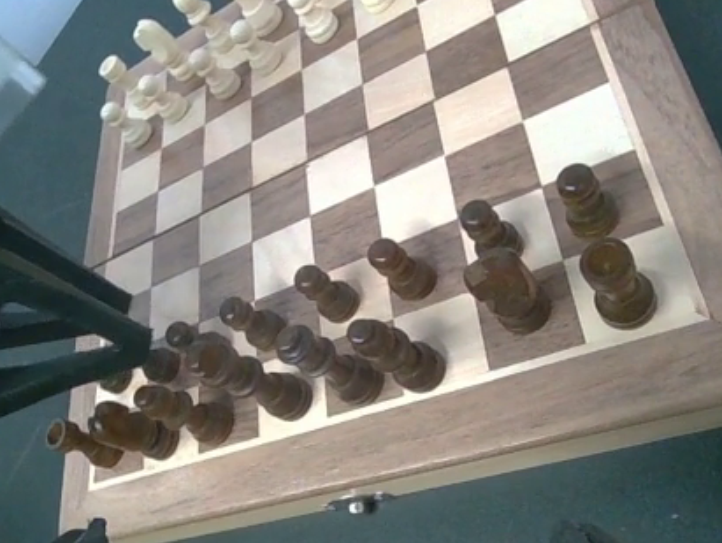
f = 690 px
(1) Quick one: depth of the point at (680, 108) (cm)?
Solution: 22.4
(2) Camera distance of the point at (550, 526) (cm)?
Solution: 21.1
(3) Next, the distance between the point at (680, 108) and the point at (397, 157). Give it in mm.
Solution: 99
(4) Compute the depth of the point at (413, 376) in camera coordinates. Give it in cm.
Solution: 21.9
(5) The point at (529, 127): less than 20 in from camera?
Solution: Yes.
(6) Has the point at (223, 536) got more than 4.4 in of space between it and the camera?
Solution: Yes.
